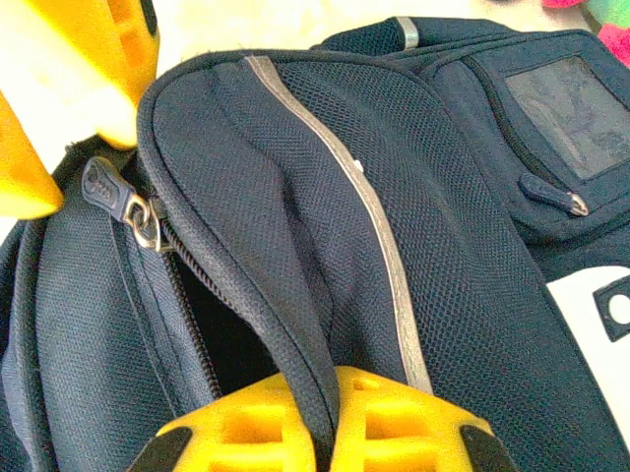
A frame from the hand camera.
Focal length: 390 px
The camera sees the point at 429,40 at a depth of 0.23 metres.
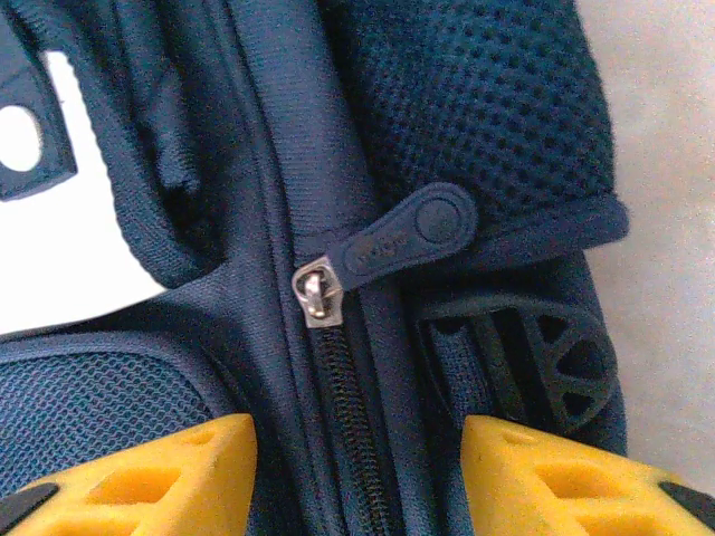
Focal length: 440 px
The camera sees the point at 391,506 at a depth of 0.09 metres.
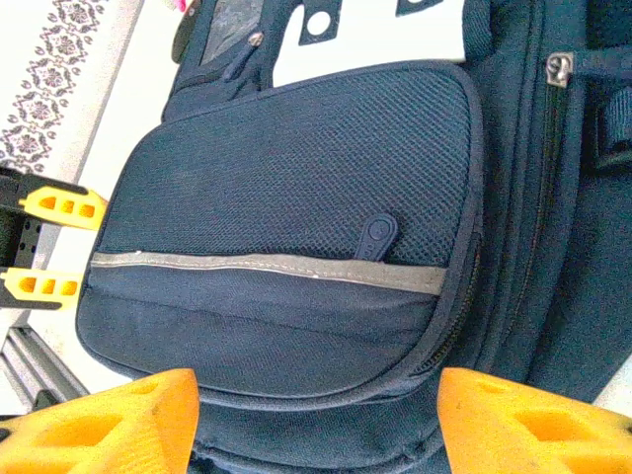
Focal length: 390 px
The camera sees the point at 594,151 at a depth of 0.15 metres.
